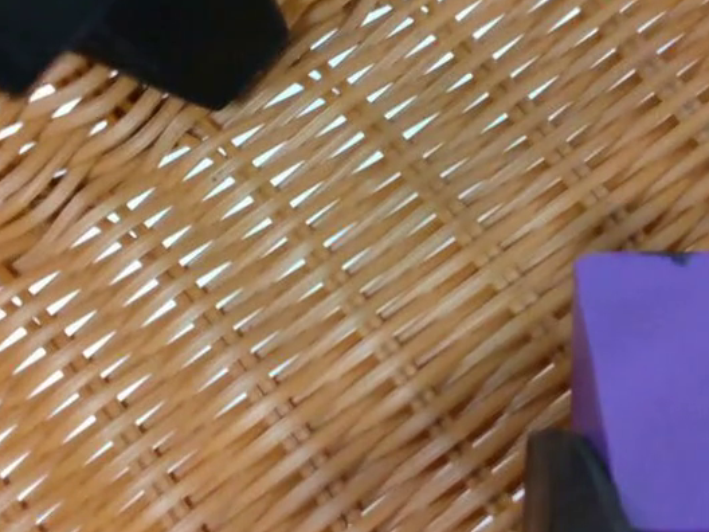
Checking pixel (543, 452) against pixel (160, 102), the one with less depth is pixel (543, 452).
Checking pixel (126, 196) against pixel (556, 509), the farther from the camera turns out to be pixel (126, 196).
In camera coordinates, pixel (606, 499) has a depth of 9.2 cm.
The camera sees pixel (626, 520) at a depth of 8.8 cm.
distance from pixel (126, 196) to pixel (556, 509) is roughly 11.5 cm
